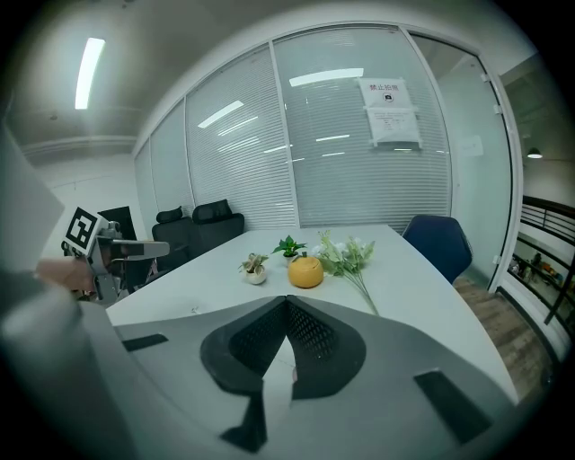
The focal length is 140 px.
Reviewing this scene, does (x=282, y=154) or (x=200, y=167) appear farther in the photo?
(x=200, y=167)

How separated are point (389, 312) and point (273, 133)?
42.68 inches

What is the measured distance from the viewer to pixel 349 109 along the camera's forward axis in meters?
0.633

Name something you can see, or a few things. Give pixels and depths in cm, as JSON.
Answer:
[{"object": "orange case", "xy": [305, 270], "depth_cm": 33.3}]

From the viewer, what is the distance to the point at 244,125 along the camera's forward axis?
2.869 ft

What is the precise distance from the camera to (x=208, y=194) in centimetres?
117.5

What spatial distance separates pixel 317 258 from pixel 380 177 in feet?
2.301

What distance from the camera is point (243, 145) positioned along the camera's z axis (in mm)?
924

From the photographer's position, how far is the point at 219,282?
0.414 metres

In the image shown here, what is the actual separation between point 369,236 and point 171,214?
5.986 feet

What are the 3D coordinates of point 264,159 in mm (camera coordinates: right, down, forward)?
(-153, -500, 906)

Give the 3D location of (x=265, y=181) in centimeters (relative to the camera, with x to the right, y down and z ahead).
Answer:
(-14.9, -34.9, 95.0)

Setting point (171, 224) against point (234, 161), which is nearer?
point (234, 161)

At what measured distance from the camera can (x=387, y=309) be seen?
0.717 ft

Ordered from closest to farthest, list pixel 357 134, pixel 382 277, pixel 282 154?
pixel 382 277, pixel 357 134, pixel 282 154

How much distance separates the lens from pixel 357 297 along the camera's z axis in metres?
0.275

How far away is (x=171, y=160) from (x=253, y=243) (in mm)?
1630

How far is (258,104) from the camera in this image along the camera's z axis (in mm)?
794
